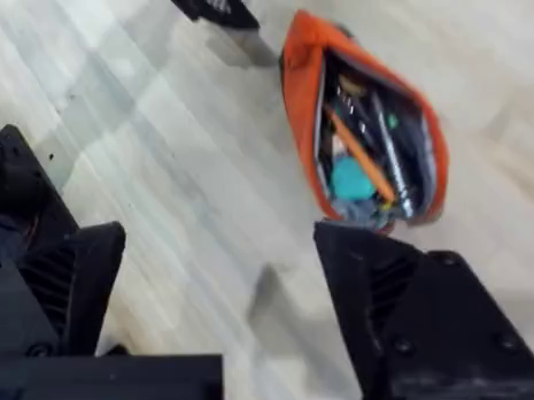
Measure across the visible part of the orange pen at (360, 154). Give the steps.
Actual size ≈ 10.8 cm
Opposite edges: (326, 106), (394, 201)
Size in the image = sqrt((394 - 326)^2 + (201 - 106)^2) = 117 px
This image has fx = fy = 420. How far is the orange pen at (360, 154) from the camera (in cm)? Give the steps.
Distance = focal length * actual size / size in the image = 420 * 10.8 / 117 = 38.8 cm
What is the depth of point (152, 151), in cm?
50.0
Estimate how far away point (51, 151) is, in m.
0.551
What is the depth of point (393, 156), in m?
0.363
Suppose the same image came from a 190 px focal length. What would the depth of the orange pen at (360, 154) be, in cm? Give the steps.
Distance = focal length * actual size / size in the image = 190 * 10.8 / 117 = 17.5 cm
